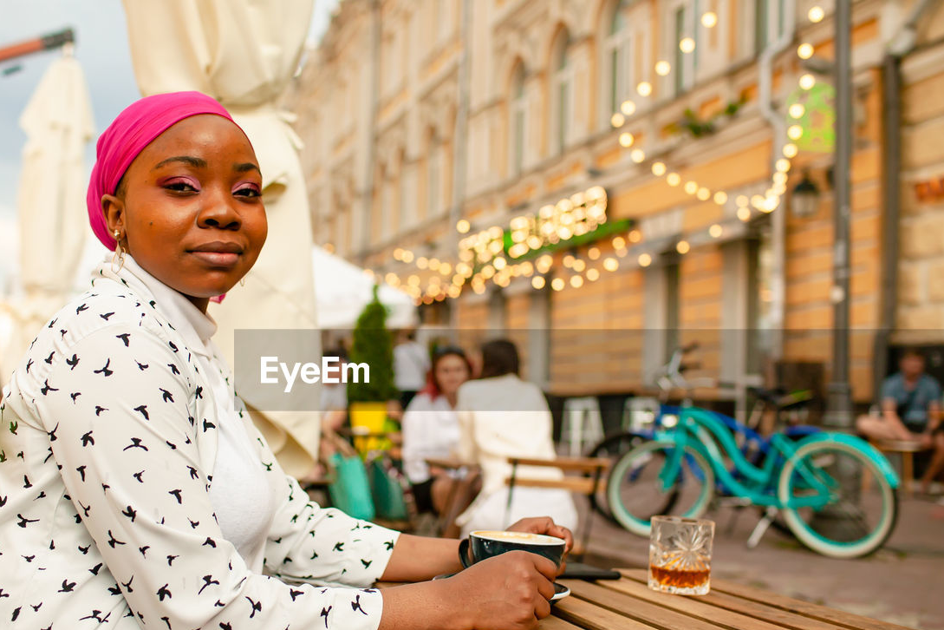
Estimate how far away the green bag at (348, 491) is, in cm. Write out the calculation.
Opposite edges: (343, 455), (355, 517)
Real span ≈ 30.3 cm
Span in pixels = √((355 − 343)² + (517 − 455)²) = 63 px
Focal length ≈ 850 px
Depth = focal length × real span ÷ span in pixels = 850 × 30.3 ÷ 63 = 408.8 cm
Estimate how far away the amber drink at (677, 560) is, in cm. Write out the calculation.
Opposite edges: (680, 517), (680, 594)
Real span ≈ 15.1 cm
Span in pixels = 594 − 517 = 77 px
Depth = focal length × real span ÷ span in pixels = 850 × 15.1 ÷ 77 = 166.7 cm
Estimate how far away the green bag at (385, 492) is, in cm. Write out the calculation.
Opposite edges: (381, 456), (393, 521)
Real span ≈ 35.1 cm
Span in pixels = √((393 − 381)² + (521 − 456)²) = 66 px
Depth = focal length × real span ÷ span in pixels = 850 × 35.1 ÷ 66 = 452.0 cm
